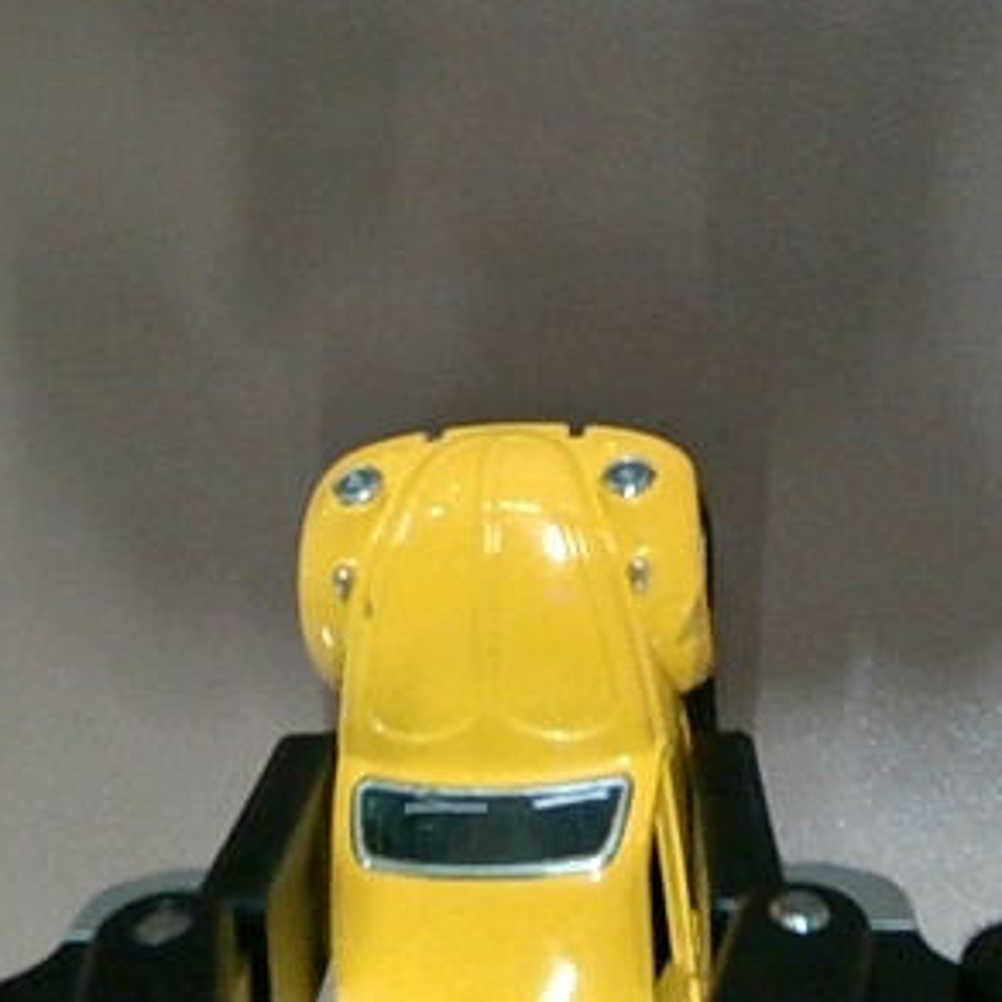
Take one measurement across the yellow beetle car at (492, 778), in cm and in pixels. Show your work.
Actual size ≈ 3.7 cm
Edges: (334, 787), (687, 768)
Apparent size = √((687 − 334)² + (787 − 768)²) = 354 px
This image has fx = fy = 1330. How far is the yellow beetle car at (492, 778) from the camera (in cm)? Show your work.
Distance from the camera = focal length × actual size / apparent size = 1330 × 3.7 / 354 = 13.9 cm
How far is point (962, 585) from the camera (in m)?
0.16
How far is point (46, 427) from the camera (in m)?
0.17
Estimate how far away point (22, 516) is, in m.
0.18
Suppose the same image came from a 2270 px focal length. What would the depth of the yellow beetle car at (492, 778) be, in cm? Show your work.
Distance from the camera = focal length × actual size / apparent size = 2270 × 3.7 / 354 = 23.7 cm
